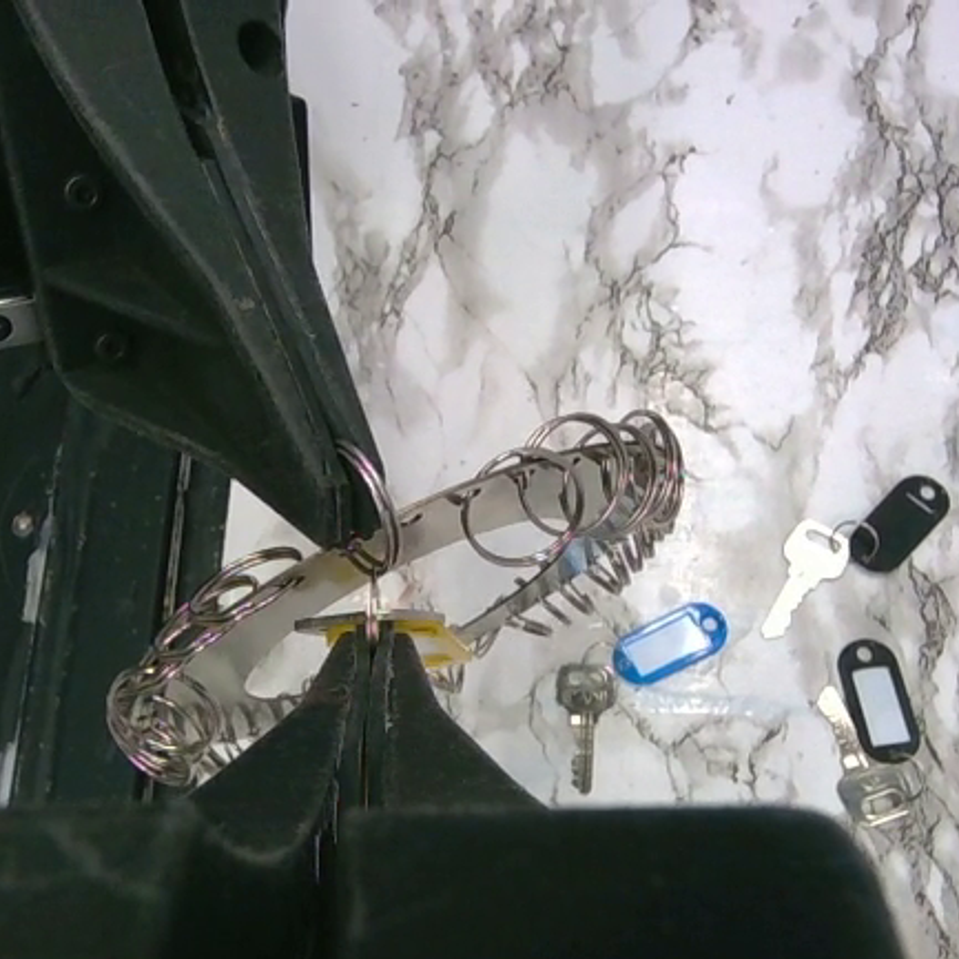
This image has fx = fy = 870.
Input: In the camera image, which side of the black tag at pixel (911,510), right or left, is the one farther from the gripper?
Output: right
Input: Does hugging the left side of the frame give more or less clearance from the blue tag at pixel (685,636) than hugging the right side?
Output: more
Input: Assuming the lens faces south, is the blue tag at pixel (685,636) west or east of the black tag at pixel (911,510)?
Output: east
